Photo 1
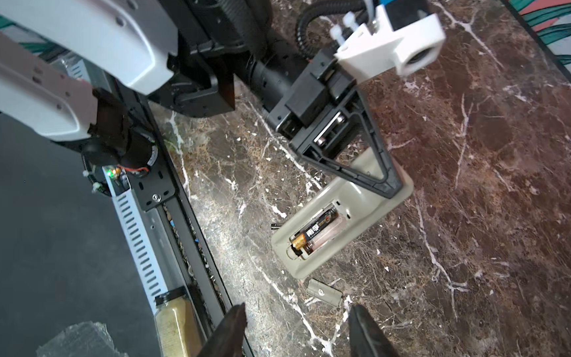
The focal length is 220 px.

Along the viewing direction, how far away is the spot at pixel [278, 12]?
It's 486 millimetres away.

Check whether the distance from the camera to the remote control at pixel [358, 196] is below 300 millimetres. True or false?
True

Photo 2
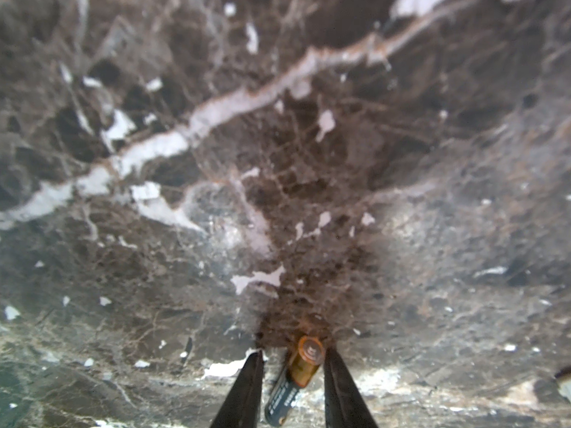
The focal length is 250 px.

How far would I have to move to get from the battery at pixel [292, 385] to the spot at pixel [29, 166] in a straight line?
107 millimetres or so.

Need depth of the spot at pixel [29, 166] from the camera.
Maybe 74 millimetres.

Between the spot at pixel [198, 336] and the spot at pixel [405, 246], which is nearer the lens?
The nearer one is the spot at pixel [405, 246].

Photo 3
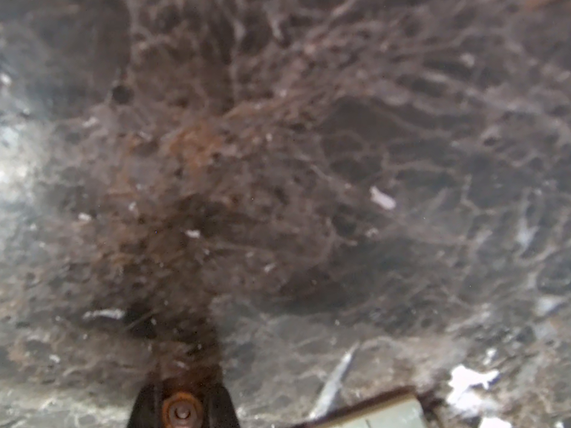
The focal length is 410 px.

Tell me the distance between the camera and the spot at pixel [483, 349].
112 millimetres, roughly.

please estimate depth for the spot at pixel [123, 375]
The spot at pixel [123, 375] sits about 89 millimetres away.

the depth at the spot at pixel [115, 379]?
89 millimetres, roughly.

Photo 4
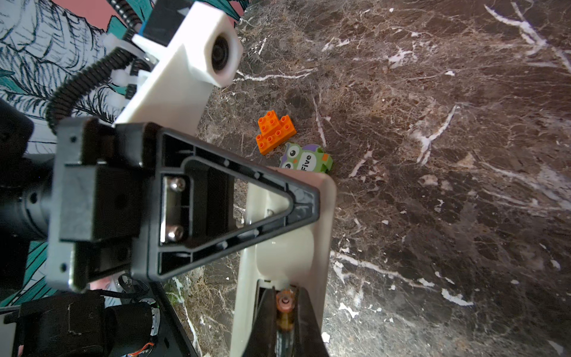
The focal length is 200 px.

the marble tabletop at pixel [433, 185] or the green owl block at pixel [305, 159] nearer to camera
That's the marble tabletop.

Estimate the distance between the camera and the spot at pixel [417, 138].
The spot at pixel [417, 138] sits about 224 millimetres away.

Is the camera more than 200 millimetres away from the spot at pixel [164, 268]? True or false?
False

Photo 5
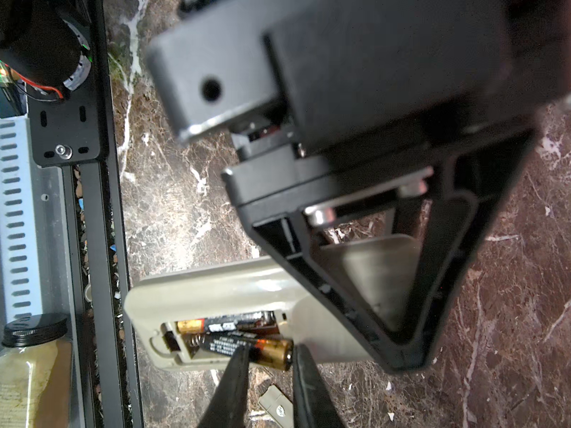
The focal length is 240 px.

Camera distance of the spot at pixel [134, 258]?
Estimated at 240 millimetres.

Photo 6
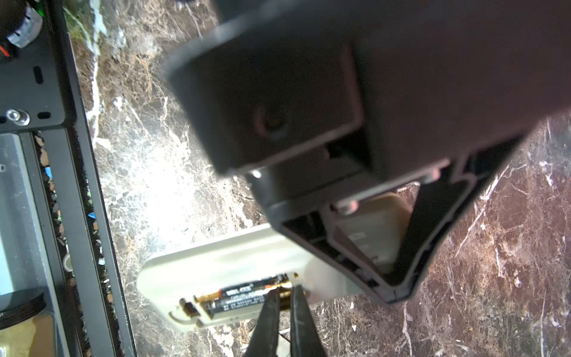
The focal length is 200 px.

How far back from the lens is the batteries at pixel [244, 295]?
About 95 millimetres.

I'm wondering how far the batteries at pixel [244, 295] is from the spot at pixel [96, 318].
Roughly 229 millimetres in a straight line.

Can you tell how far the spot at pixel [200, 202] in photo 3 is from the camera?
I'd estimate 72 millimetres.

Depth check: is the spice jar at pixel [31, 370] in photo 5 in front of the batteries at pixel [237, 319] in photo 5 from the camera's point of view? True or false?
False

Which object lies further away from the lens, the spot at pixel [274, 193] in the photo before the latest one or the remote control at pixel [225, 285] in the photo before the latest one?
Probably the remote control at pixel [225, 285] in the photo before the latest one.

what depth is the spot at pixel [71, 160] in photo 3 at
It's 61 millimetres away.

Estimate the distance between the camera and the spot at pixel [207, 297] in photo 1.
Around 377 millimetres.

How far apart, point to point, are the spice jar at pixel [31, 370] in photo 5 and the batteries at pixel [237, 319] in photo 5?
Just about 231 millimetres.

